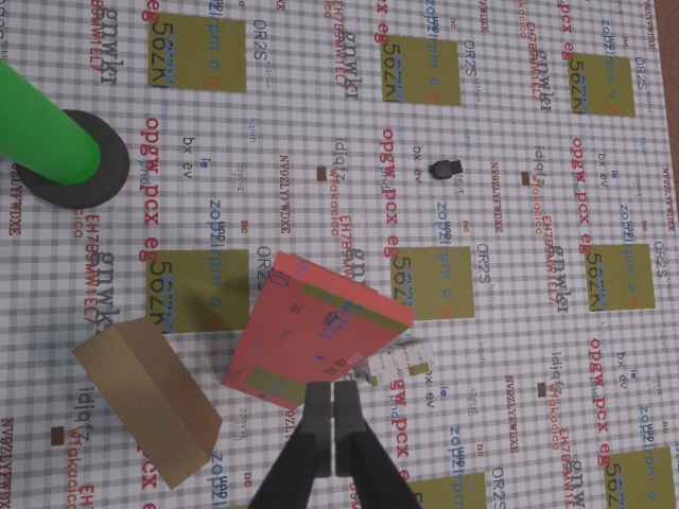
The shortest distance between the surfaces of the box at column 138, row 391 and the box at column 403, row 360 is 0.145 meters.
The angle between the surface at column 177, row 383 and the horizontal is 90°.
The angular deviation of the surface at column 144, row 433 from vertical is 90°.
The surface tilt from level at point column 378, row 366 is 0°.
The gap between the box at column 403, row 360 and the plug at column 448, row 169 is 0.176 meters.
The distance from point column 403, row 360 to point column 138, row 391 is 0.232 meters.
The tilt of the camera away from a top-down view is 12°.
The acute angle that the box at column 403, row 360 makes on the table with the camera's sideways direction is 12°.
